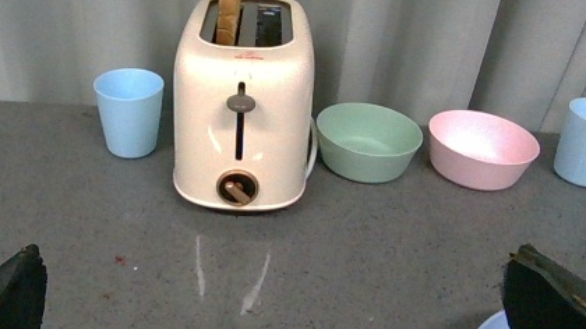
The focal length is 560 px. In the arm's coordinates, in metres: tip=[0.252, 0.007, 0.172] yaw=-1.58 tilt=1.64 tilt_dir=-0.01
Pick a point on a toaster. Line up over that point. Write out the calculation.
Toaster: at (243, 95)
Spot straight below the gripper: below the image
Error right in the image ~ 0.013 m
Error up in the image ~ 0.361 m
Image right, in the arm's axes = (cos(yaw), sin(yaw)) = (cos(-1.58), sin(-1.58)) = (-0.009, -1.000)
Image up, in the arm's axes = (-sin(yaw), cos(yaw)) = (1.000, -0.009)
Move = error right * image right + error up * image up = 0.013 * (-0.009, -1.000) + 0.361 * (1.000, -0.009) = (0.361, -0.016) m
Target = tip + move = (0.252, 0.007) + (0.361, -0.016) = (0.613, -0.009) m
Distance to move = sqrt(0.361**2 + (-0.016)**2) = 0.361 m
Lined up to begin with (within 0.02 m)? 0.361 >= 0.02, so no
